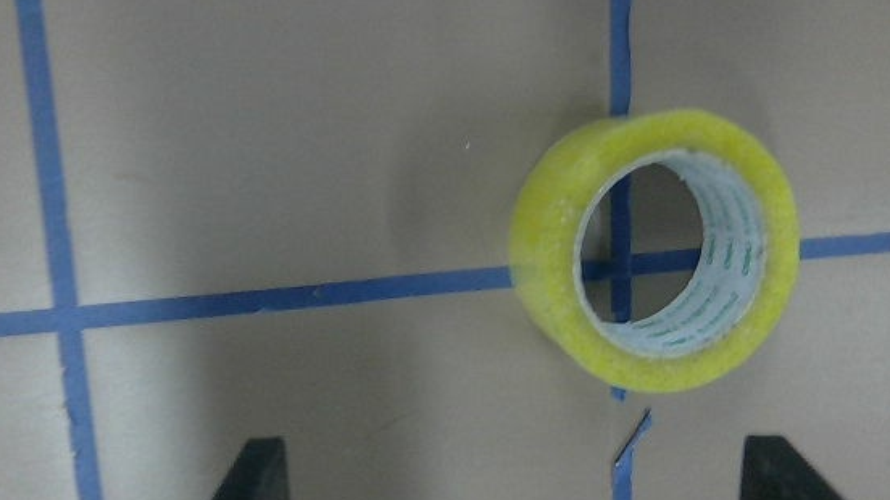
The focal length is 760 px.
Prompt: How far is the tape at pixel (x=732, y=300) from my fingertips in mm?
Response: 192 mm

